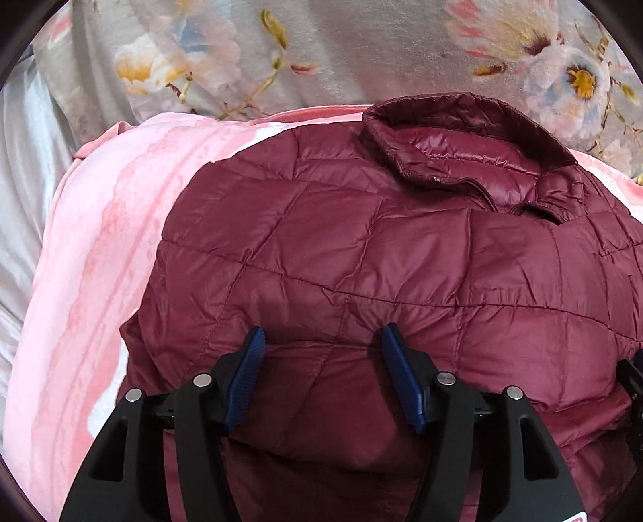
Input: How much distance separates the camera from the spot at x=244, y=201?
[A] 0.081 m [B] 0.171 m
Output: B
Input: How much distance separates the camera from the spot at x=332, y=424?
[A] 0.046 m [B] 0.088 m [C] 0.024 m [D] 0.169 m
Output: B
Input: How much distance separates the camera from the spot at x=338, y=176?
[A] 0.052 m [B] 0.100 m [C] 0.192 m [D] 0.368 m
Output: C
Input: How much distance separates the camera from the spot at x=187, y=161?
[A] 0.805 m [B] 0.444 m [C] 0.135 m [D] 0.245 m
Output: D
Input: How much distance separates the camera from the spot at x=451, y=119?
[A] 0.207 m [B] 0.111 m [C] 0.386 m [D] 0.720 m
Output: A
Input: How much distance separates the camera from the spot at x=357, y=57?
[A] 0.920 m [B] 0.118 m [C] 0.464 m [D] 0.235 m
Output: D
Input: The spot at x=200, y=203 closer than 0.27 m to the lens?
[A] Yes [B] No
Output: A
